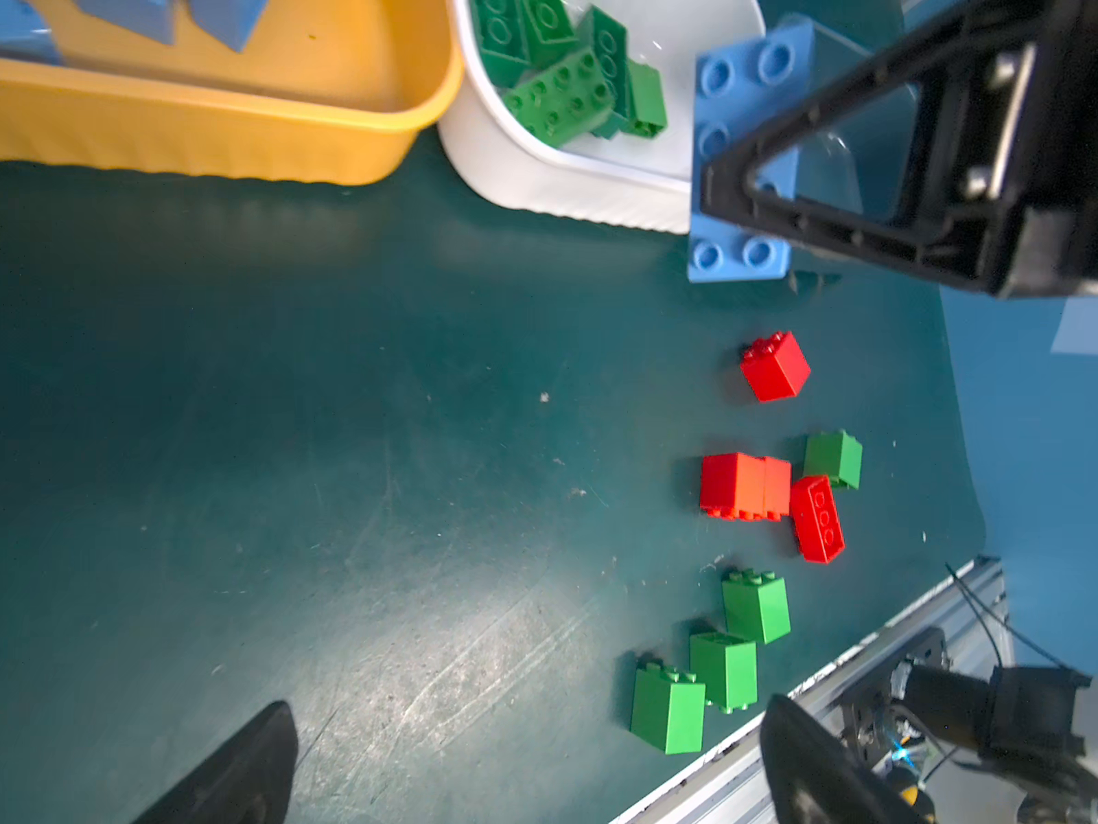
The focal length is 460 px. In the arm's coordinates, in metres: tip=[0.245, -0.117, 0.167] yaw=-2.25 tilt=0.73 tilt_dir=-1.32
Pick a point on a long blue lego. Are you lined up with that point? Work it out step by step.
Long blue lego: pixel (752, 78)
Going straight down, the gripper lands at: (369, 587)
Offset right in the picture ≈ 0.071 m
Offset up in the picture ≈ 0.154 m
Picture right, in the arm's axes = (cos(yaw), sin(yaw)) = (cos(-2.25), sin(-2.25)) = (-0.628, -0.778)
Picture up, in the arm's axes = (-sin(yaw), cos(yaw)) = (0.778, -0.628)
Move = offset right × picture right + offset up × picture up = 0.071 × (-0.628, -0.778) + 0.154 × (0.778, -0.628) = (0.075, -0.152) m
Target = tip + move = (0.245, -0.117) + (0.075, -0.152) = (0.320, -0.269) m
Length of the move = √(0.075² + (-0.152)²) = 0.169 m
Lined up (within 0.02 m)? 0.169 ≥ 0.02, so no
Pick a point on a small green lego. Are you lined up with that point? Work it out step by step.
Small green lego: pixel (757, 613)
Going straight down, the gripper lands at: (369, 587)
Offset right in the picture ≈ 0.268 m
Offset up in the picture ≈ -0.038 m
Picture right, in the arm's axes = (cos(yaw), sin(yaw)) = (cos(-2.25), sin(-2.25)) = (-0.628, -0.778)
Picture up, in the arm's axes = (-sin(yaw), cos(yaw)) = (0.778, -0.628)
Move = offset right × picture right + offset up × picture up = 0.268 × (-0.628, -0.778) + (-0.038) × (0.778, -0.628) = (-0.198, -0.185) m
Target = tip + move = (0.245, -0.117) + (-0.198, -0.185) = (0.047, -0.302) m
Length of the move = √((-0.198)² + (-0.185)²) = 0.271 m
Lined up (within 0.02 m)? 0.271 ≥ 0.02, so no
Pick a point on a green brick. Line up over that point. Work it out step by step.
Green brick: pixel (670, 693)
Going straight down, the gripper lands at: (369, 587)
Offset right in the picture ≈ 0.176 m
Offset up in the picture ≈ -0.071 m
Picture right, in the arm's axes = (cos(yaw), sin(yaw)) = (cos(-2.25), sin(-2.25)) = (-0.628, -0.778)
Picture up, in the arm's axes = (-sin(yaw), cos(yaw)) = (0.778, -0.628)
Move = offset right × picture right + offset up × picture up = 0.176 × (-0.628, -0.778) + (-0.071) × (0.778, -0.628) = (-0.166, -0.092) m
Target = tip + move = (0.245, -0.117) + (-0.166, -0.092) = (0.079, -0.209) m
Length of the move = √((-0.166)² + (-0.092)²) = 0.190 m
Lined up before the move (within 0.02 m)? 0.190 ≥ 0.02, so no
